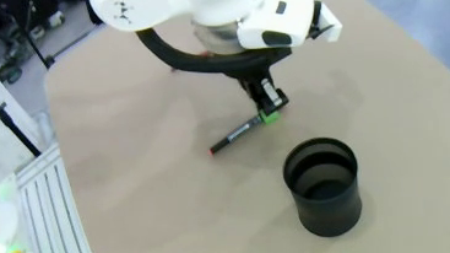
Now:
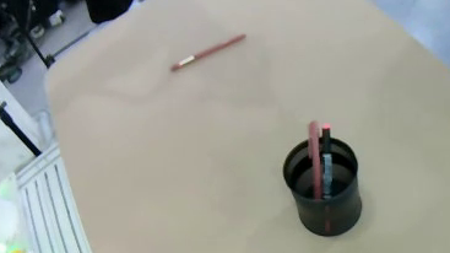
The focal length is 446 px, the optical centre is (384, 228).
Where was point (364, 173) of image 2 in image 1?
[364, 174]
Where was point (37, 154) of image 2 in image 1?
[37, 154]
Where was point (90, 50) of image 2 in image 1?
[90, 52]
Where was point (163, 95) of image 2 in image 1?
[163, 96]
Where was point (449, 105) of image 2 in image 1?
[448, 105]
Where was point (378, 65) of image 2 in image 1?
[377, 66]
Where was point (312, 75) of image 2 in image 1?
[311, 76]
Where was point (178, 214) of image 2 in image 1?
[178, 215]
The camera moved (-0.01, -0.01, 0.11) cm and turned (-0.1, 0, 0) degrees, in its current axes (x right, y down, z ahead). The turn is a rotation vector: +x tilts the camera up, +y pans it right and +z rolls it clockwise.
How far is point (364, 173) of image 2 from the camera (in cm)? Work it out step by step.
Match in image 1: (364, 174)
Lens distortion: small
Without the rotation = (364, 174) rotated by (0.1, 0, 0) degrees = (364, 173)
Disparity in x = 364 - 364 = 0 px, too small to triangulate
Depth by eye ≈ 58.9 cm
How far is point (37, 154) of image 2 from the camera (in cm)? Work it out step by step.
Match in image 1: (37, 154)
Lens distortion: too large to triangulate
Depth by eye ≈ 99.8 cm
